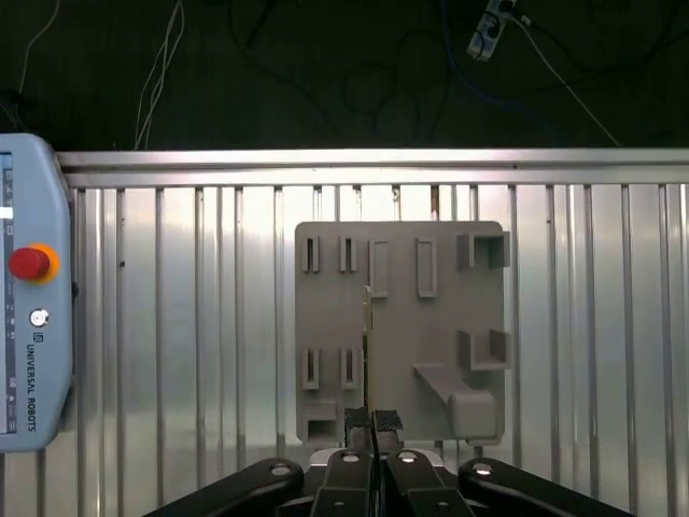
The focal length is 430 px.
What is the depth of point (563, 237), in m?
0.436
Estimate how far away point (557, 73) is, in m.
1.295
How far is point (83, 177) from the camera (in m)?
0.427
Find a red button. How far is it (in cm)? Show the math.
Position in the image: (29, 263)
Endpoints: (29, 248), (29, 279)
Span in the image = 279 − 248 = 31 px
Actual span ≈ 2.8 cm
Depth = focal length × actual span / span in the image = 430 × 2.8 / 31 = 38.8 cm
